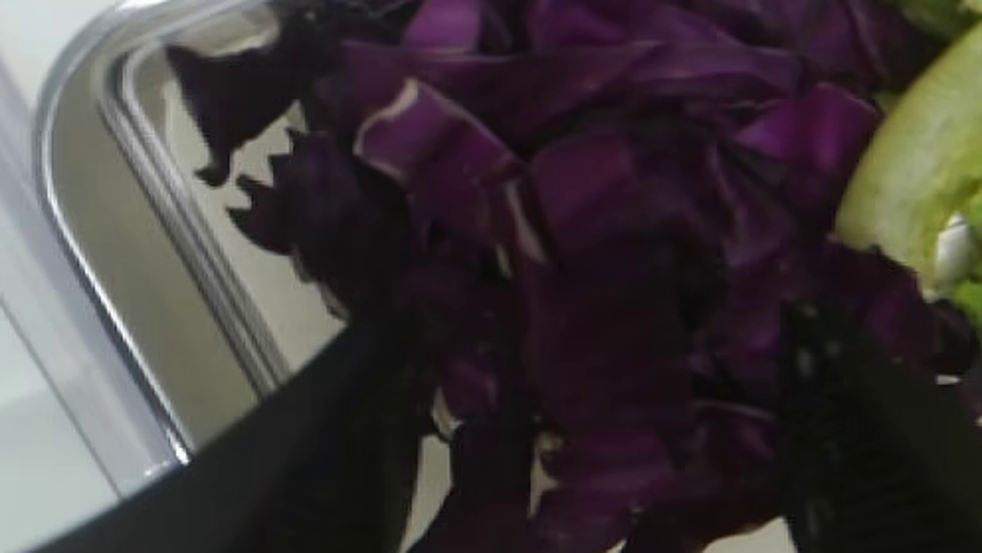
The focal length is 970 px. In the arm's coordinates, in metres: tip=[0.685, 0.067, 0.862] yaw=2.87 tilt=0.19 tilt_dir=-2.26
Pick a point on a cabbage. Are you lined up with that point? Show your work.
Cabbage: at (610, 157)
Where the gripper would land: (584, 301)
Gap right in the image ≈ 0.003 m
Gap up in the image ≈ 0.023 m
Image right, in the arm's axes = (cos(yaw), sin(yaw)) = (cos(2.87), sin(2.87)) = (-0.963, 0.268)
Image up, in the arm's axes = (-sin(yaw), cos(yaw)) = (-0.268, -0.963)
Move = gap right × image right + gap up × image up = 0.003 × (-0.963, 0.268) + 0.023 × (-0.268, -0.963) = (-0.009, -0.021) m
New position = tip + move = (0.685, 0.067) + (-0.009, -0.021) = (0.676, 0.046) m
Length of the move = √((-0.009)² + (-0.021)²) = 0.023 m
Lined up (within 0.02 m)? 0.023 ≥ 0.02, so no
